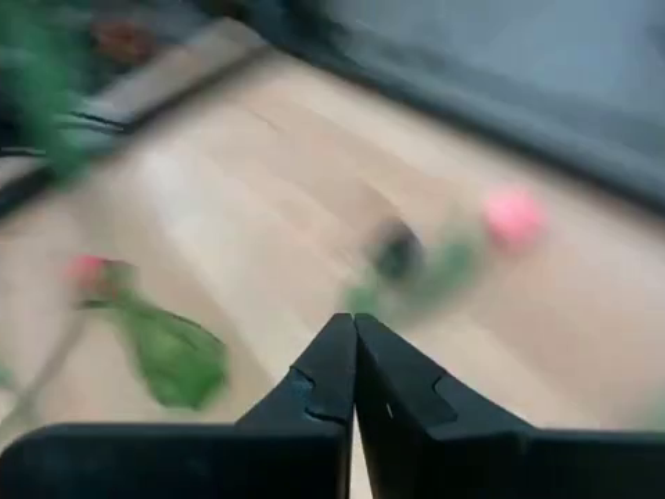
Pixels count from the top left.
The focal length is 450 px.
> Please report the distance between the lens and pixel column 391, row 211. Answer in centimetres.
About 40.4 centimetres from the camera.
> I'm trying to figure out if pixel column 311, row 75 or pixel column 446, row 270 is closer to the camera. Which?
Pixel column 446, row 270, by the look of it.
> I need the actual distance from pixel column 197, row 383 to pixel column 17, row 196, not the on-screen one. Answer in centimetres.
They're about 43.6 centimetres apart.
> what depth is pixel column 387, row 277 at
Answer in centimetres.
The depth is 36.1 centimetres.
